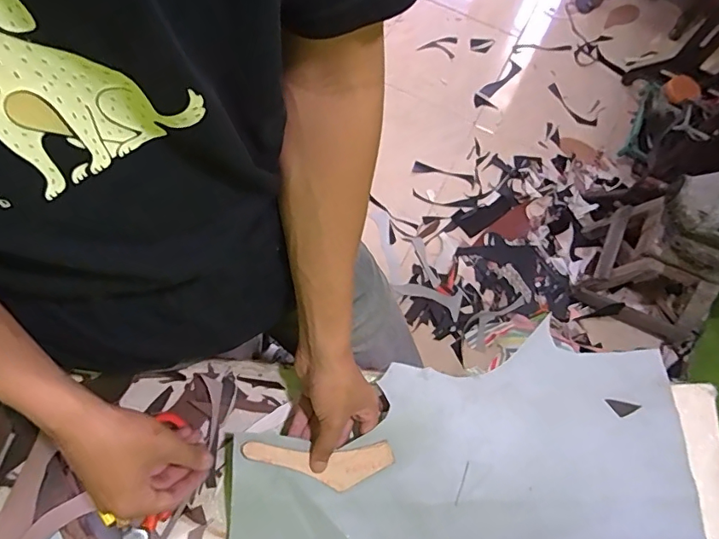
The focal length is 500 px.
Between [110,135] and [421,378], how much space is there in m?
0.396

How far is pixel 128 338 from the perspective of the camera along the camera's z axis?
41.5cm

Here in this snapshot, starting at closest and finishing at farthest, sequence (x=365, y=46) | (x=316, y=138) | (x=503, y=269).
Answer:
(x=365, y=46)
(x=316, y=138)
(x=503, y=269)

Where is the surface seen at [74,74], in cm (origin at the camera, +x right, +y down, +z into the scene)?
(-13.4, -9.1, 23.2)

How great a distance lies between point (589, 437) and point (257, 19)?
518mm

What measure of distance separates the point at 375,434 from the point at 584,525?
0.730 feet

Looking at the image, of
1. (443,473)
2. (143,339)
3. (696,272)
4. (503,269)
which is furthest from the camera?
(503,269)

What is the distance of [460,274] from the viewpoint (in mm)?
1373

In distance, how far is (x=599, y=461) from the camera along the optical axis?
533mm

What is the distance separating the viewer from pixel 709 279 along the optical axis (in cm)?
106.4

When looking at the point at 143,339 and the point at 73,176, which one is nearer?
the point at 73,176

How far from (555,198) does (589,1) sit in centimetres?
77.6

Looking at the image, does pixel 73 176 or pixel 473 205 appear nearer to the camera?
pixel 73 176

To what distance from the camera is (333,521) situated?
49.6cm

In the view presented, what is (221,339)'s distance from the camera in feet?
1.550

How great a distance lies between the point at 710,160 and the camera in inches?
49.35

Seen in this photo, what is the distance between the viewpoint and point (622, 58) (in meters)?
1.657

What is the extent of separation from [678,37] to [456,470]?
176.7cm

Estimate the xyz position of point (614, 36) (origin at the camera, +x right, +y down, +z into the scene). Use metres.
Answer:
(0.823, -0.754, 1.696)

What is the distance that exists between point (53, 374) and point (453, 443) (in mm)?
387

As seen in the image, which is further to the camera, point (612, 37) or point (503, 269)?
point (612, 37)

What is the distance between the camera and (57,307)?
0.387 metres

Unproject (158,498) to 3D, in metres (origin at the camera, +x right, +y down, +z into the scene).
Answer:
(-0.174, 0.198, 0.420)
